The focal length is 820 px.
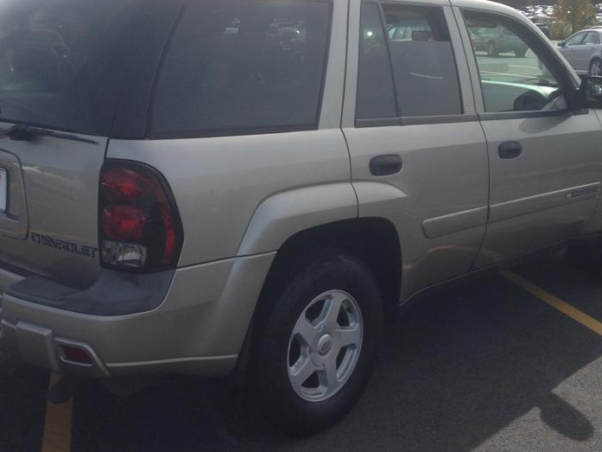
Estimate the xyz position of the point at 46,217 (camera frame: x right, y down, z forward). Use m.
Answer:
(-0.96, -0.03, 3.06)

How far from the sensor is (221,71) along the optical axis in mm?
3181

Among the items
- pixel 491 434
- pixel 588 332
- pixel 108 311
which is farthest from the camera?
pixel 588 332

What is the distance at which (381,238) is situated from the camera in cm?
385

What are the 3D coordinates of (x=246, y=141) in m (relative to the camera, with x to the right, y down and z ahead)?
(-0.21, -0.33, 3.17)

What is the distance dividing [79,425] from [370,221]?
1624 mm

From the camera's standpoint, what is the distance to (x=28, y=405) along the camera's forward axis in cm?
391

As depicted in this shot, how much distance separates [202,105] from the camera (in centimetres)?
308

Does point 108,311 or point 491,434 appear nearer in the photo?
point 108,311

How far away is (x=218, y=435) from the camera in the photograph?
368 centimetres

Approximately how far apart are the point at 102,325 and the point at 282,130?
1062 mm

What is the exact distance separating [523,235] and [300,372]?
5.84 ft

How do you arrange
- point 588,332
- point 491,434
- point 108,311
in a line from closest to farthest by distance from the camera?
point 108,311 → point 491,434 → point 588,332

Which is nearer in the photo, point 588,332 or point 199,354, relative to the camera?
point 199,354

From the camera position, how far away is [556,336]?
4.84 meters

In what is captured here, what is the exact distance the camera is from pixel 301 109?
3.41 m

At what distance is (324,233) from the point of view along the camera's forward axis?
11.6ft

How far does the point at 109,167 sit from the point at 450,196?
6.00 feet

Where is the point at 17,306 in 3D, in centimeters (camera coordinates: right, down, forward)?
(-105, 30, 302)

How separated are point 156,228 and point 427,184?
4.94ft

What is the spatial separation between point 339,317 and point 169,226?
1139 millimetres

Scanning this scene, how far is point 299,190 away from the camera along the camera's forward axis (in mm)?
3296
